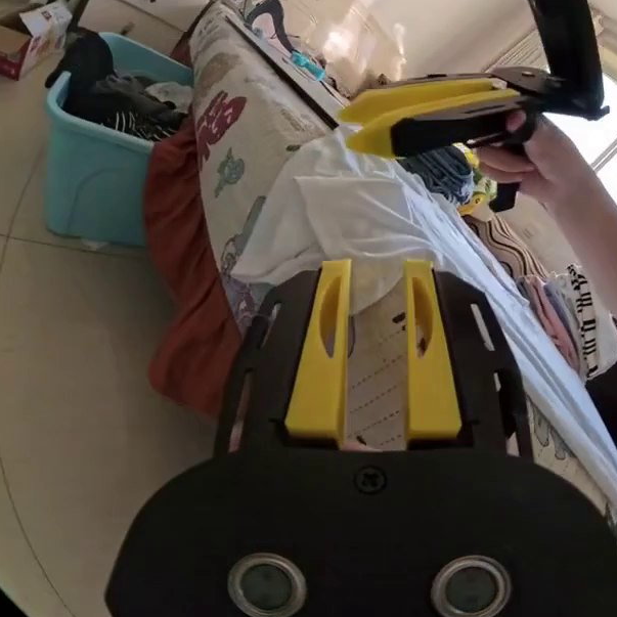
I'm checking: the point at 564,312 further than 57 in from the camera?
no

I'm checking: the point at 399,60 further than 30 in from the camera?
yes

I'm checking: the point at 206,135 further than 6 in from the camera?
yes

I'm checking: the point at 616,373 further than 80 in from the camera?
no

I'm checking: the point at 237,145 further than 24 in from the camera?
no

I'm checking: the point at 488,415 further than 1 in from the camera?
yes

